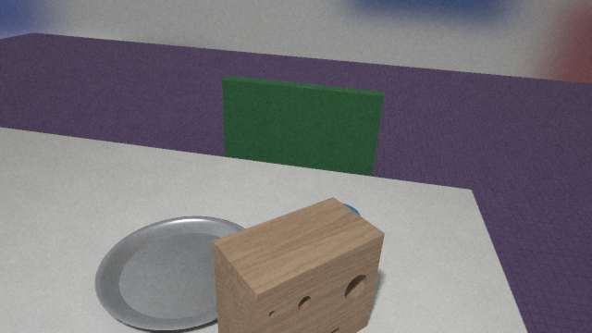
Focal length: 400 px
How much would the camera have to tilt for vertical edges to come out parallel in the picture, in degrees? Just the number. 28
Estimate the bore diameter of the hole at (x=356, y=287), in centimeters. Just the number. 2.3
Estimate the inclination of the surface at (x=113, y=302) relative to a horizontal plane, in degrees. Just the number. 20
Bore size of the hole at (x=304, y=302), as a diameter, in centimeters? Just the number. 1.1
